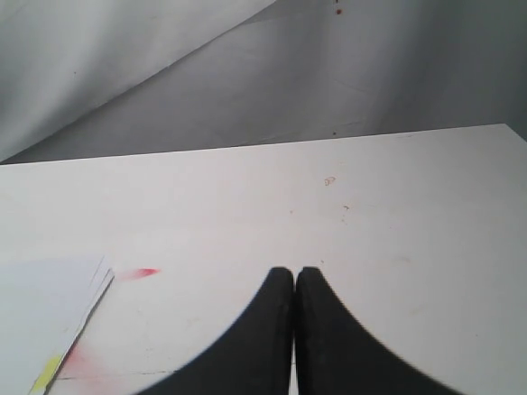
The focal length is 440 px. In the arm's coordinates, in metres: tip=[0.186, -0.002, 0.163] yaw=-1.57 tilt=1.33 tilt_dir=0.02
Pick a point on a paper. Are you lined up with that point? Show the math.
Paper: at (41, 311)
Where the gripper would land if it went straight down: below the picture
Offset right in the picture: about -0.236 m
Offset up in the picture: about 0.195 m
Picture right, in the arm's axes = (cos(yaw), sin(yaw)) = (cos(-1.57), sin(-1.57)) = (0.001, -1.000)
Picture up, in the arm's axes = (-sin(yaw), cos(yaw)) = (1.000, 0.001)
Move = offset right * picture right + offset up * picture up = -0.236 * (0.001, -1.000) + 0.195 * (1.000, 0.001) = (0.195, 0.236) m
Target = tip + move = (0.186, -0.002) + (0.195, 0.236) = (0.381, 0.234) m
Length of the move = sqrt(0.195^2 + 0.236^2) = 0.306 m
Lined up (within 0.02 m)? 0.306 >= 0.02, so no
